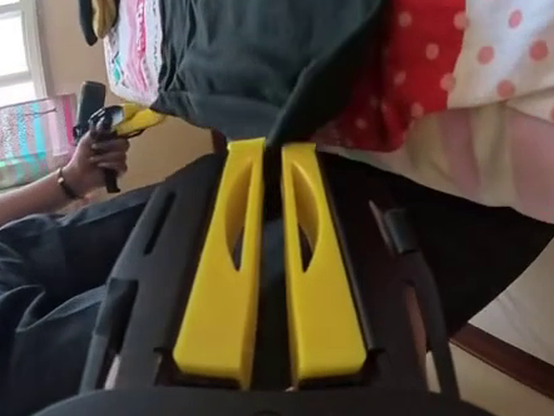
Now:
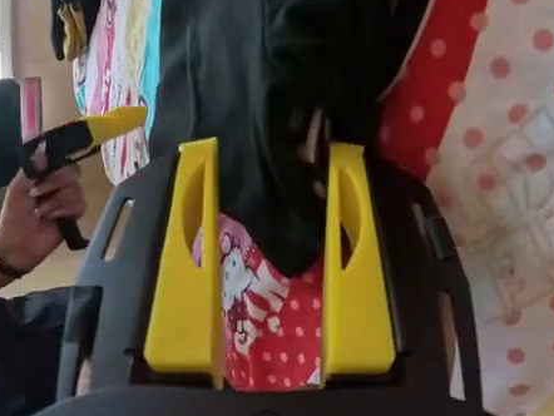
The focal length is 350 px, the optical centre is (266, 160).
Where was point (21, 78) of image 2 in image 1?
[56, 97]
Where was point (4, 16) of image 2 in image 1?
[32, 42]
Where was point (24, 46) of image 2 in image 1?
[56, 66]
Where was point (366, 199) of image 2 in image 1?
moved
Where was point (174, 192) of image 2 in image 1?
moved
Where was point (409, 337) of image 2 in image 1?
on the gripper
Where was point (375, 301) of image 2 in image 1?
moved
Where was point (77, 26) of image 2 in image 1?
out of view
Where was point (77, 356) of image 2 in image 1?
on the gripper
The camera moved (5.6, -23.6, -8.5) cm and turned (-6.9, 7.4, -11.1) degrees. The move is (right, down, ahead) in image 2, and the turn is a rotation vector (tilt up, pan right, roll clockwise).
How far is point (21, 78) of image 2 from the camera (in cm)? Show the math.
In image 1: (56, 97)
Lens distortion: too large to triangulate
Estimated depth ≈ 113.4 cm
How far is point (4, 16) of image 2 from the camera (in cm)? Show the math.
In image 1: (32, 42)
Lens distortion: too large to triangulate
Estimated depth ≈ 107.1 cm
